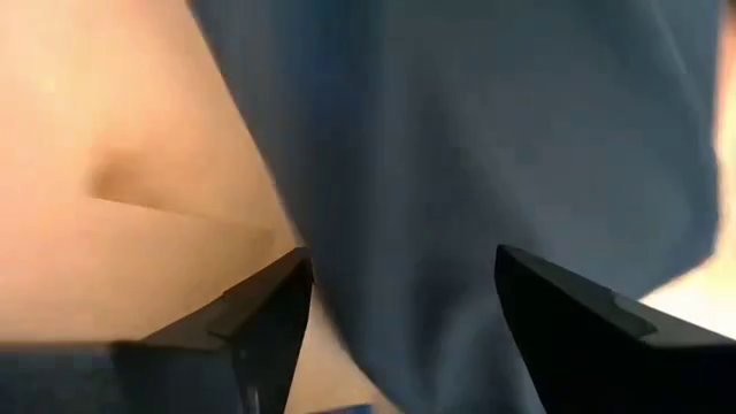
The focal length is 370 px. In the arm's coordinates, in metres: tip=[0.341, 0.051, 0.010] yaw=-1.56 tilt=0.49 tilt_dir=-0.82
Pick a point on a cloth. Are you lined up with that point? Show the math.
Cloth: pixel (461, 150)
Spot straight below the gripper: (378, 260)
Offset right in the image: about 0.033 m
Offset up in the image: about 0.039 m
Image right, in the arm's axes = (cos(yaw), sin(yaw)) = (cos(-1.56), sin(-1.56)) = (0.011, -1.000)
Image up, in the arm's axes = (-sin(yaw), cos(yaw)) = (1.000, 0.011)
Move = offset right * image right + offset up * image up = 0.033 * (0.011, -1.000) + 0.039 * (1.000, 0.011) = (0.039, -0.033) m
Goal = tip + move = (0.341, 0.051) + (0.039, -0.033) = (0.380, 0.018) m
Distance to move = sqrt(0.039^2 + (-0.033)^2) = 0.051 m
Lined up (within 0.02 m)? 0.051 >= 0.02, so no
